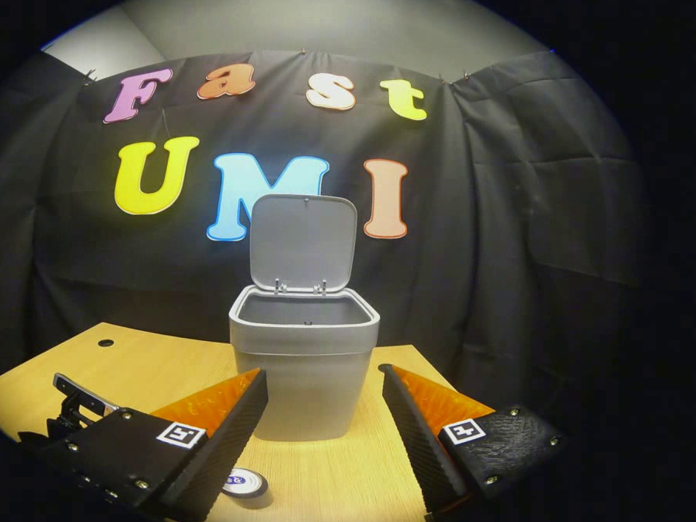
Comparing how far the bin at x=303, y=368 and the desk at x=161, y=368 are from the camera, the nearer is the bin.
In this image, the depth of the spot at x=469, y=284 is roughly 89.9 cm.
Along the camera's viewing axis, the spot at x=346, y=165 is 74.6 cm out.
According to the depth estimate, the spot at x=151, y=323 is 58.5 cm from the camera.
